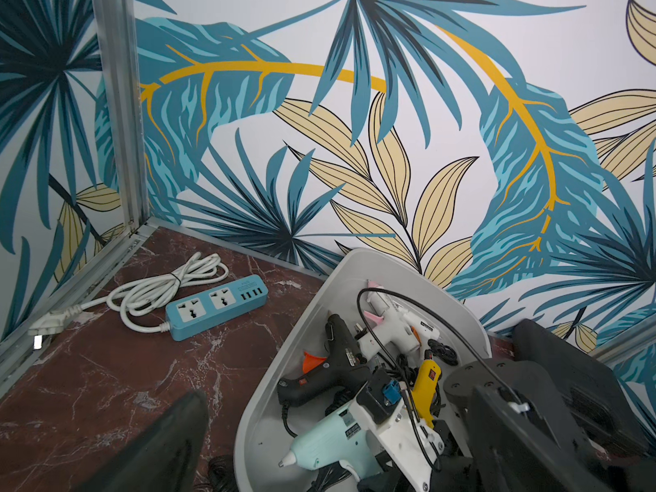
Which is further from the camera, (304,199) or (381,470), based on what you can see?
(304,199)

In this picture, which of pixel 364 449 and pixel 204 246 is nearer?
pixel 364 449

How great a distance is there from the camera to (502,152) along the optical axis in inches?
18.39

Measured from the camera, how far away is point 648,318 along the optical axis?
2.140 ft

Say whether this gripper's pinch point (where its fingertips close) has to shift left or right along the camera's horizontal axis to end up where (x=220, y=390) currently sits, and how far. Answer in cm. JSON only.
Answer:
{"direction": "left", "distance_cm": 15.7}

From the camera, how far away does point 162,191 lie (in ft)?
1.870

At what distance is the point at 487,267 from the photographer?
61.1 centimetres

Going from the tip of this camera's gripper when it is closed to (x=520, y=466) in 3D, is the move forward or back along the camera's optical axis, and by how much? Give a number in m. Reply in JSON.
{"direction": "back", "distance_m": 0.025}

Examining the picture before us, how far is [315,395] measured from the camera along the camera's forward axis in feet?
1.319

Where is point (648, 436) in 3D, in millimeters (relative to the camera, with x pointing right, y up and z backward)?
(744, -415, -614)

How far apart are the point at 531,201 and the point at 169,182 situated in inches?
27.80

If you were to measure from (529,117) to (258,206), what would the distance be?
499 mm

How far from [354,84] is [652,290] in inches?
31.21

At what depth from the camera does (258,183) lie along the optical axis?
54.0 cm

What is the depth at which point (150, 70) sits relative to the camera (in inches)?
17.39

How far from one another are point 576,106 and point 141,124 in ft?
2.359

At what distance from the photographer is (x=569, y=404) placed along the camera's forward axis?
1.808 ft

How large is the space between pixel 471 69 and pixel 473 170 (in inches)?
6.14

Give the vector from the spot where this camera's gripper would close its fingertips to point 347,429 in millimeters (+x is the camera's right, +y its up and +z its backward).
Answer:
(20, -149, -226)

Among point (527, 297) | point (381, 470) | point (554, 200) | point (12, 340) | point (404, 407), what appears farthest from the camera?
point (527, 297)

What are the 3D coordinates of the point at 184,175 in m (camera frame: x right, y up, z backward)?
(-0.278, 0.128, -0.544)

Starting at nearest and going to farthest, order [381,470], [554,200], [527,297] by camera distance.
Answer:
[381,470] < [554,200] < [527,297]

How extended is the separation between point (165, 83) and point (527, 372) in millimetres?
582

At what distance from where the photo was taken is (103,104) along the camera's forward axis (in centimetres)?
44.1

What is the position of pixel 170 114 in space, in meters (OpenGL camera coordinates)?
(-0.267, 0.211, -0.479)

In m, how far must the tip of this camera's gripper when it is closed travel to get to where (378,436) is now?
0.199

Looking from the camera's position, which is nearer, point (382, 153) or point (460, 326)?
point (382, 153)
